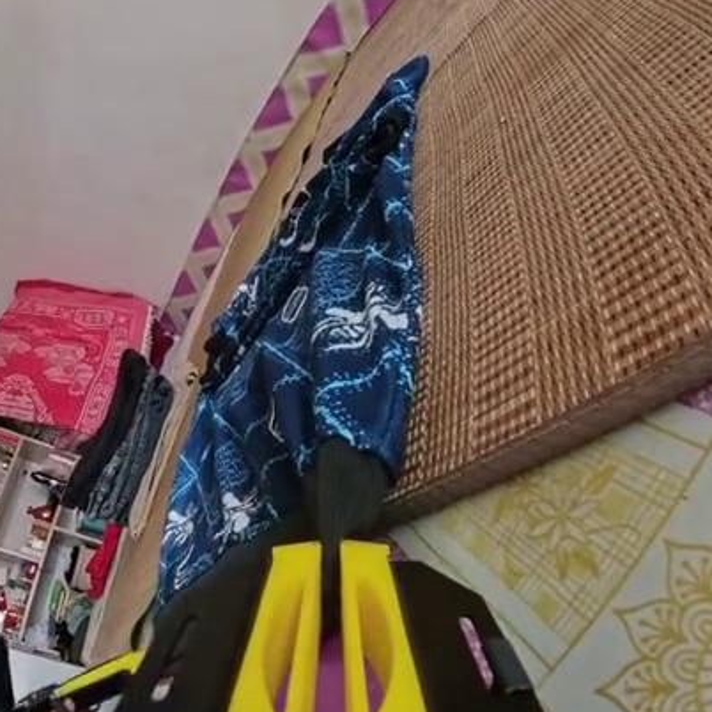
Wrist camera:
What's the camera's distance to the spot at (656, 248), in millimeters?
205 mm or so.
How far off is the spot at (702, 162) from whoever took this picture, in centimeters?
Maybe 20.0 cm.
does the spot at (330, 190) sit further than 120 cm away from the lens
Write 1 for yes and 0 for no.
0
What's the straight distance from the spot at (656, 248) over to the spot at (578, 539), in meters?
About 0.131 m, straight-line.
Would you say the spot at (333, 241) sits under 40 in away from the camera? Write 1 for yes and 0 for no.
1
